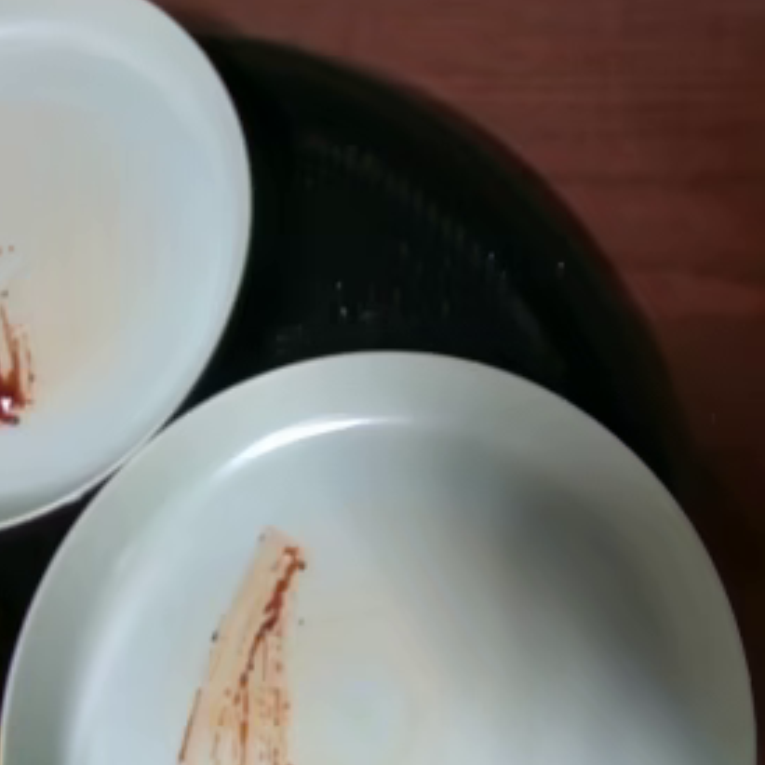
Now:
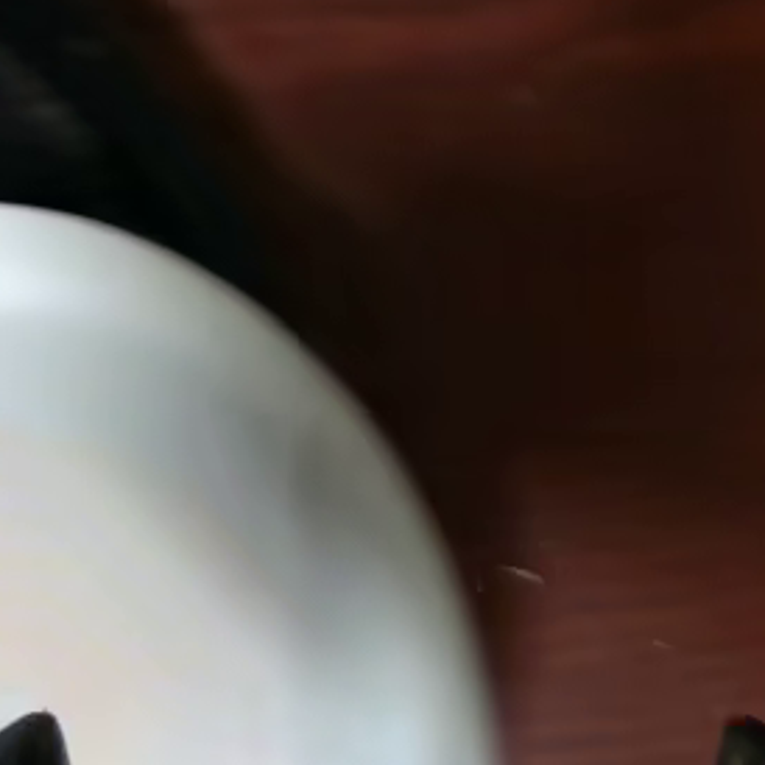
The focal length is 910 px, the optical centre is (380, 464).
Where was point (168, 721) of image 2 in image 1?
[489, 737]
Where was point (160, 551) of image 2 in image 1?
[510, 609]
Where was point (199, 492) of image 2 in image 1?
[549, 573]
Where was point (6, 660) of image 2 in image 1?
[378, 665]
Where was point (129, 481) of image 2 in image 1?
[500, 556]
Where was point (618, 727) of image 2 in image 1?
out of view
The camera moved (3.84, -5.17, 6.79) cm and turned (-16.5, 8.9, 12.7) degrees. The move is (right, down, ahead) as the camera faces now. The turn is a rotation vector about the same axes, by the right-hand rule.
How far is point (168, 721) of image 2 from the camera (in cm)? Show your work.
In image 1: (489, 737)
Lens distortion: small
With the camera's turn undone = (489, 737) rotated by (16.5, -8.9, -12.7) degrees = (372, 454)
Shift in y = 454 - 721 = -267 px
Pixels from centre = 454 - 464 = -10 px
Depth = (focal length · move down - pixels from centre · move ahead) / shift = (910 · (-5.17) - (-10) · 6.79) / (-267) = (-4704.7 - (-67.9)) / (-267) = -4636.8 / (-267) = 17.4 cm
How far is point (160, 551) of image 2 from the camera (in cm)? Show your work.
In image 1: (510, 609)
Lens distortion: small
With the camera's turn undone = (510, 609) rotated by (16.5, -8.9, -12.7) degrees = (367, 330)
Shift in y = 330 - 551 = -221 px
Pixels from centre = 330 - 464 = -134 px
Depth = (focal length · move down - pixels from centre · move ahead) / shift = (910 · (-5.17) - (-134) · 6.79) / (-221) = (-4704.7 - (-909.86)) / (-221) = -3794.84 / (-221) = 17.2 cm
